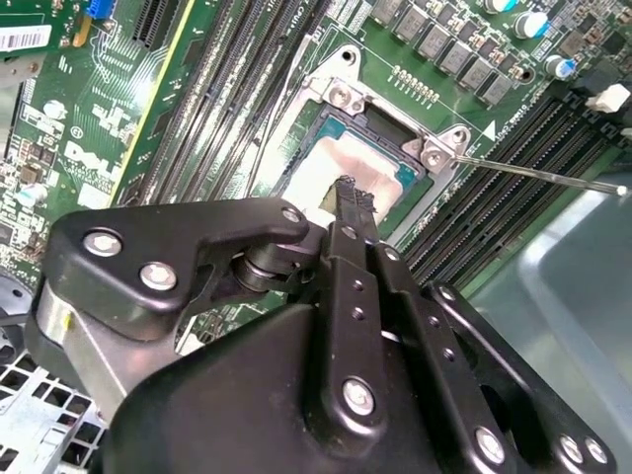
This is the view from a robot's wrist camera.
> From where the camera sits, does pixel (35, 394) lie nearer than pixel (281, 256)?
No.
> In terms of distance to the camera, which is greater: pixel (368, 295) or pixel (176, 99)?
Pixel (176, 99), it's more distant.
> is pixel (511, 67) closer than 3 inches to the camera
No.
